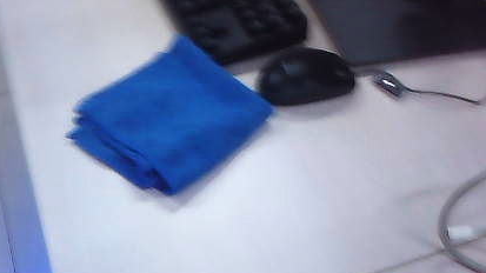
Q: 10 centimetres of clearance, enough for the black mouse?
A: Yes
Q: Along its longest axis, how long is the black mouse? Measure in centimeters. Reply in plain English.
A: Somewhere around 10.3 centimetres.
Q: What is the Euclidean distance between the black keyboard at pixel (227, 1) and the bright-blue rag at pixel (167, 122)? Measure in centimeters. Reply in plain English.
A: I'd say 18.2 centimetres.
